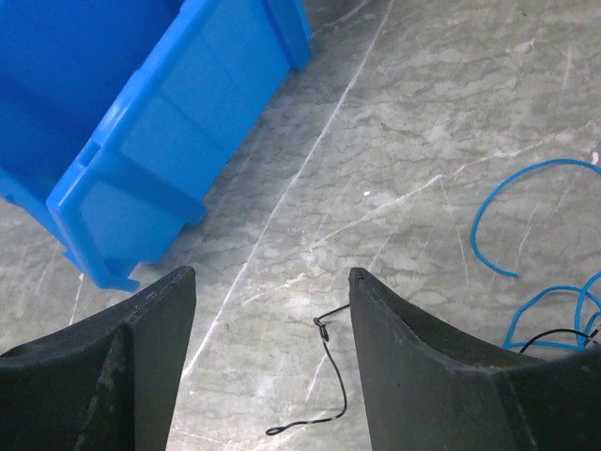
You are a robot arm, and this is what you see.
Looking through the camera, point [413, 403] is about 7.3 cm away.
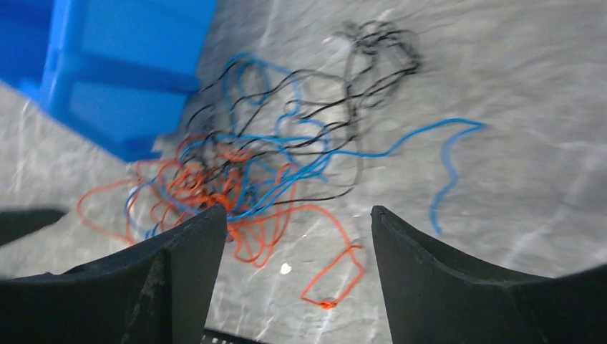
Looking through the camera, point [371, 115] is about 21.8 cm away.
